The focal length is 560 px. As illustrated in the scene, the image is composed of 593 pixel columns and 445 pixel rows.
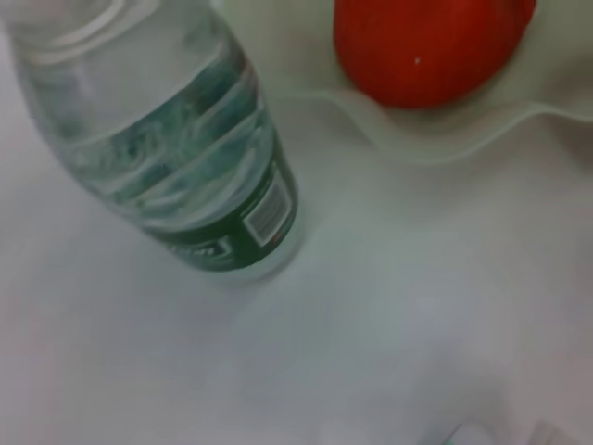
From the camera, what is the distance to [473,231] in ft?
0.79

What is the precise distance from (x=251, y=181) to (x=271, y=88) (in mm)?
122

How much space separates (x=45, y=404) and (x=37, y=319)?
0.04 meters

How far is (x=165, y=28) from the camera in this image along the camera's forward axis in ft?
0.42

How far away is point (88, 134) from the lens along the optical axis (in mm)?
134

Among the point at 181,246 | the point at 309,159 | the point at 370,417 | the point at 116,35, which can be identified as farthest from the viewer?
the point at 309,159

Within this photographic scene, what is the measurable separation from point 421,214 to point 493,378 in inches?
2.88

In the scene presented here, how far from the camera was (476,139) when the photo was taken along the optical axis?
0.652 ft

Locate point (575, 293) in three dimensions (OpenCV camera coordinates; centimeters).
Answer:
(11.0, 2.8, 22.7)

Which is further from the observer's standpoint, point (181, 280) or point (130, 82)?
point (181, 280)

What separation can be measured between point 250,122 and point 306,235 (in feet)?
0.33

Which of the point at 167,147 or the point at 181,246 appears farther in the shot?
the point at 181,246

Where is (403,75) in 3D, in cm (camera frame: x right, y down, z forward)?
(4.0, -5.9, 22.5)

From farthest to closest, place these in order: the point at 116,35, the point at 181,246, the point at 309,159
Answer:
the point at 309,159
the point at 181,246
the point at 116,35

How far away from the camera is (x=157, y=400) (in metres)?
0.24

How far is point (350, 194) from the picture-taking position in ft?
0.83

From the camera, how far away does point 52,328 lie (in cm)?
25.3

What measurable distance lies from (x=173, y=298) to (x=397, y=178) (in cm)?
11.4

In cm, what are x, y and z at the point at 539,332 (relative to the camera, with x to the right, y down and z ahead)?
(9.4, 4.3, 22.4)

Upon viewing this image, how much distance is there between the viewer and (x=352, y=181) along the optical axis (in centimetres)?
25.7

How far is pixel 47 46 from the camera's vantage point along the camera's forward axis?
125 millimetres

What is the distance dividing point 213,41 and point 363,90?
0.394 ft

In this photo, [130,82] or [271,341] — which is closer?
[130,82]
